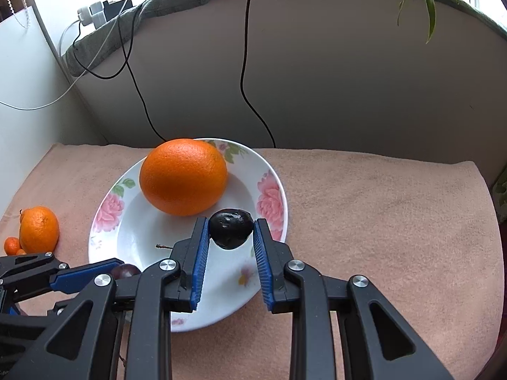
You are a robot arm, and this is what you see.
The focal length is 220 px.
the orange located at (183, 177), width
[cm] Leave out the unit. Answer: 7.3
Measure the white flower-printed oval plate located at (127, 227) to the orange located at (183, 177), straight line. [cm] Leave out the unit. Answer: 9.1
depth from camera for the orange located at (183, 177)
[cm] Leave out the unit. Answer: 15.3
